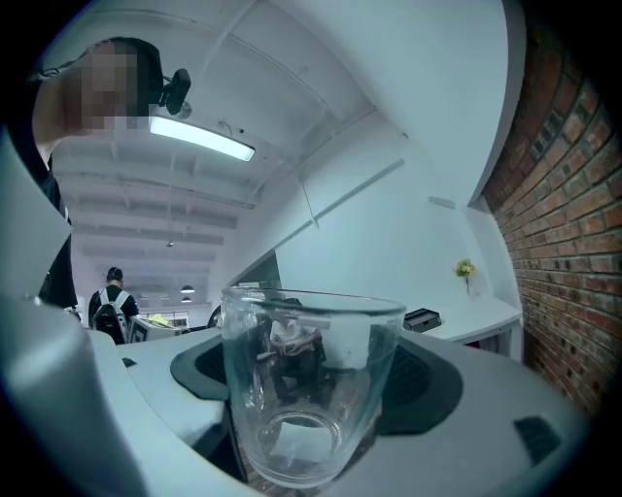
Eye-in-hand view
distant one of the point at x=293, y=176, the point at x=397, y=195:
point at x=293, y=176
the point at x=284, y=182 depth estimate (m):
2.39
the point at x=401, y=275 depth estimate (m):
1.19
